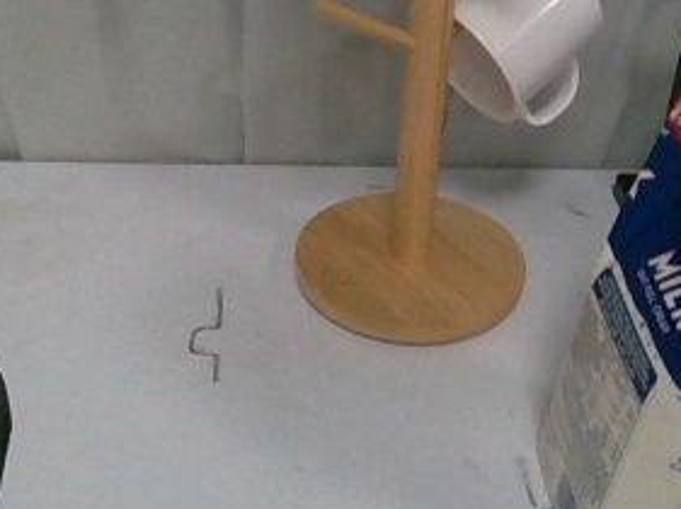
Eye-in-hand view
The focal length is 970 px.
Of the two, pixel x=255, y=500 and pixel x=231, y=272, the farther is pixel x=231, y=272.
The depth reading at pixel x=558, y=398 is 41 cm.
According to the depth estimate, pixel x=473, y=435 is 45 cm from the camera.
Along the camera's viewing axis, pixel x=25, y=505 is 40 cm out.
